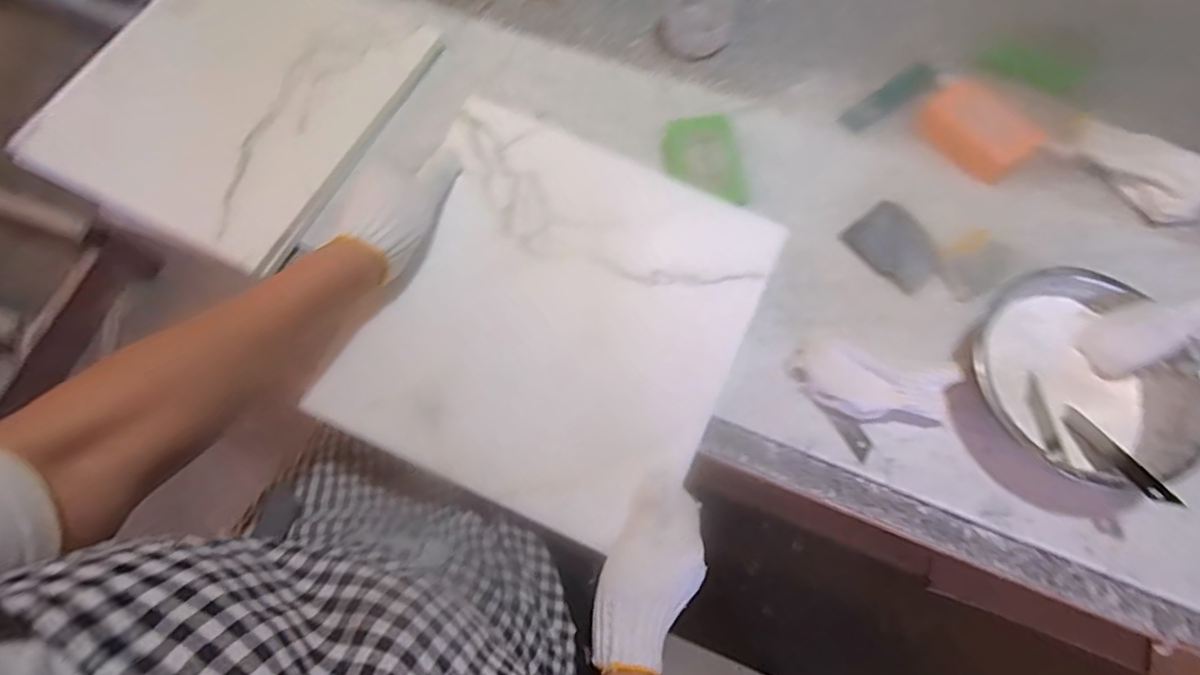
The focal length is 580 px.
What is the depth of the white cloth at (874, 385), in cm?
45.8
